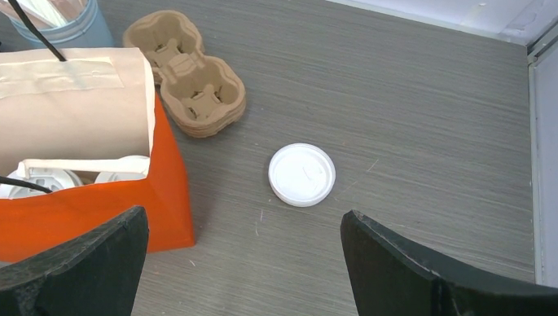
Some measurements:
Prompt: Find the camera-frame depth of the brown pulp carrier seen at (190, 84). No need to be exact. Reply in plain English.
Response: The camera is separated from the brown pulp carrier seen at (190, 84) by 511 millimetres.

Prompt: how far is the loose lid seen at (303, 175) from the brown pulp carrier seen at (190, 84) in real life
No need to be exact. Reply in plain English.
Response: Between the brown pulp carrier seen at (190, 84) and the loose lid seen at (303, 175), the distance is 211 millimetres.

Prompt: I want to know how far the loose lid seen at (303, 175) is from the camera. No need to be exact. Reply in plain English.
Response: In this image, the depth of the loose lid seen at (303, 175) is roughly 504 millimetres.

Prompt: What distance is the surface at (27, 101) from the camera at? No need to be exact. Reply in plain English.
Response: The estimated depth of the surface at (27, 101) from the camera is 301 millimetres.

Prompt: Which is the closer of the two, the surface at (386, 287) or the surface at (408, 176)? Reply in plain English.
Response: Looking at the surface at (386, 287) and the surface at (408, 176), the camera sits closer to the surface at (386, 287).

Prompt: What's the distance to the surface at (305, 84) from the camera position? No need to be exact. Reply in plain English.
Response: The surface at (305, 84) lies at roughly 599 millimetres from the camera.

